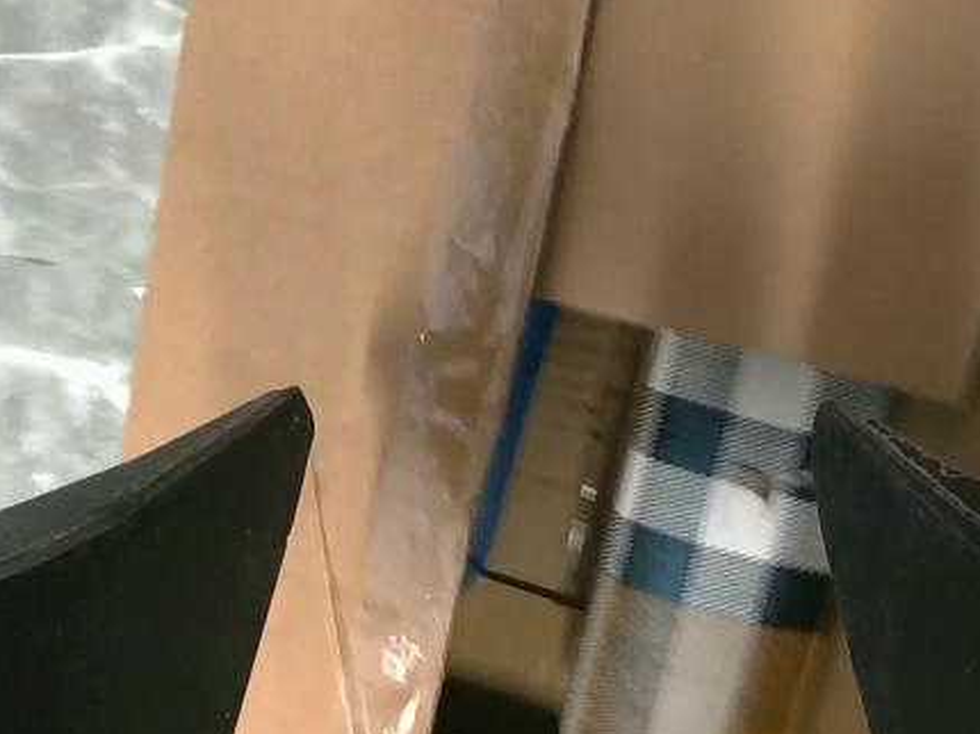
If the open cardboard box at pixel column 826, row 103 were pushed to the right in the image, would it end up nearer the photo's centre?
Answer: no
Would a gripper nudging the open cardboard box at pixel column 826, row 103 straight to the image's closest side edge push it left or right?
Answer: right
